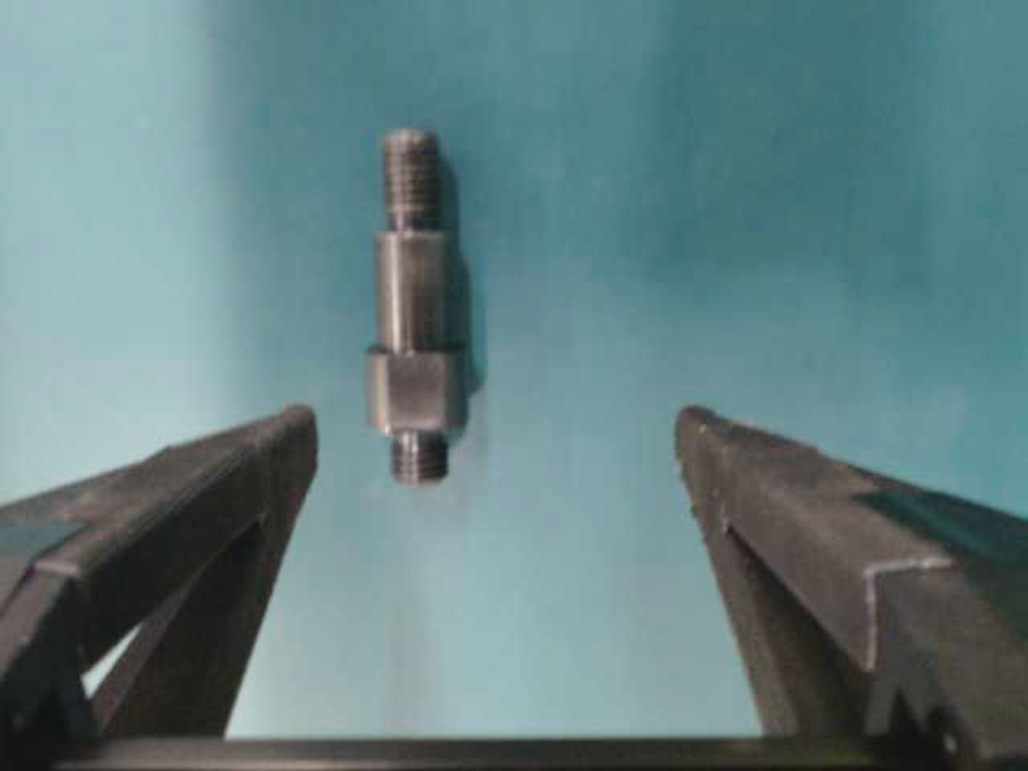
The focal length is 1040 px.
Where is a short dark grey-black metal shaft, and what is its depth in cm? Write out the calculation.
Location: (415, 362)
Edge pixels: (417, 130), (417, 484)
Size in the image = 484 − 130 = 354 px
Real size ≈ 7.2 cm
Depth = focal length × real size ÷ size in the image = 1040 × 7.2 ÷ 354 = 21.2 cm
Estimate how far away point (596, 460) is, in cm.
23.2
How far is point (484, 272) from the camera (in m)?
0.217
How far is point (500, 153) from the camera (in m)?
0.211
